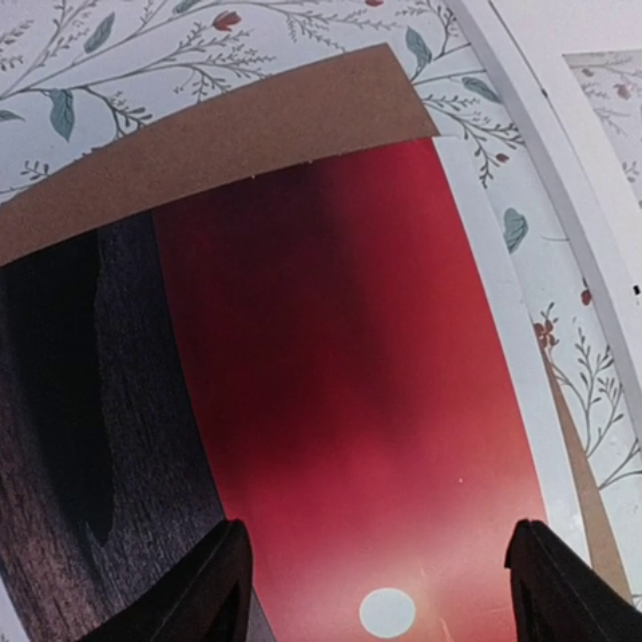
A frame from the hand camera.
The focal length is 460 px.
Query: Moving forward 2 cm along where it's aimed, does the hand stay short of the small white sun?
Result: Yes
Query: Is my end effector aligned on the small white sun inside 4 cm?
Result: No
